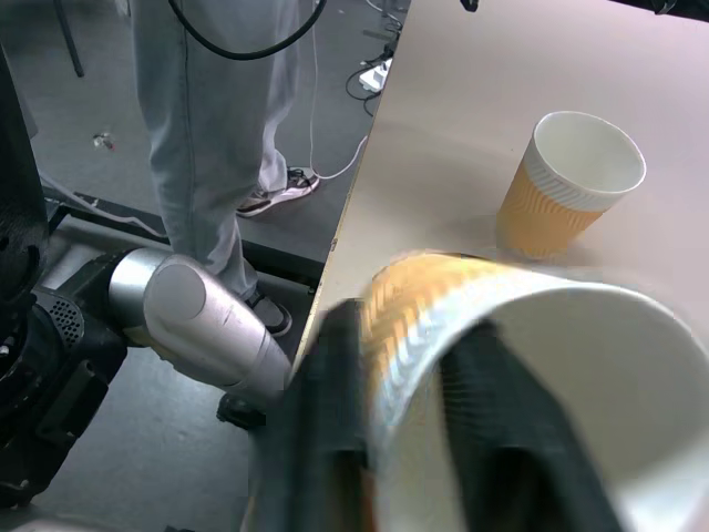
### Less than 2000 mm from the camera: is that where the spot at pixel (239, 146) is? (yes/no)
Yes.

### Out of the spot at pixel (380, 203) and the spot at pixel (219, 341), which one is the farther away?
The spot at pixel (219, 341).

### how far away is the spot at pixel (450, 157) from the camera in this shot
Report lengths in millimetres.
376 mm.

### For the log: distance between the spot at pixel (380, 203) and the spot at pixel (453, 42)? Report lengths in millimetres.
245 mm.

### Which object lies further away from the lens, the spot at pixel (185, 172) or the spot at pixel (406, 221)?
The spot at pixel (185, 172).

